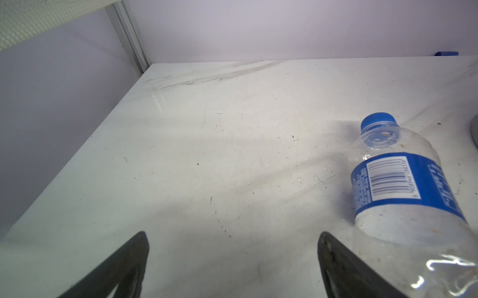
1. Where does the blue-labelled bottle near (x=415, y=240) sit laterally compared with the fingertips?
Right: 10 centimeters.
